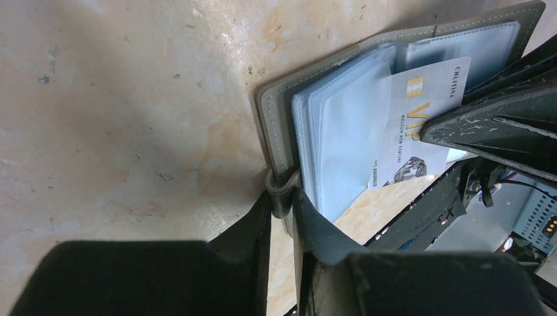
Not the pixel distance, the real one: how far is the surface at (394,24) from the surface at (423,81)? Answer: ~1.3 in
So how far away from us is the surface at (394,24) in this picture? Answer: ~5.7 in
which is nearer, the surface at (423,81) or the surface at (317,100) Answer: the surface at (317,100)
Depth estimate for the surface at (247,74), please. Answer: ~4.4 in
Check whether the distance from the camera to the surface at (290,58) exceeds 3 in. Answer: yep
Work out how far the surface at (165,106) is from the camera's viewpoint. Answer: ~3.9 in
